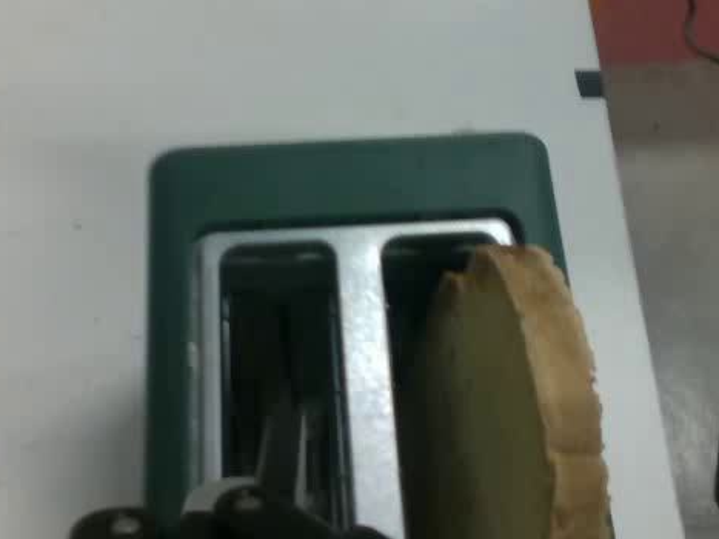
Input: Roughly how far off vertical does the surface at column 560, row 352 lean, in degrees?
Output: 83
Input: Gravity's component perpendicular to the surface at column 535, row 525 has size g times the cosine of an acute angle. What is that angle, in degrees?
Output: 81
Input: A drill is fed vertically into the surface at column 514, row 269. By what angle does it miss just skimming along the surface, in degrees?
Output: 57
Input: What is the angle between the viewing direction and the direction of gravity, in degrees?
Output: 25
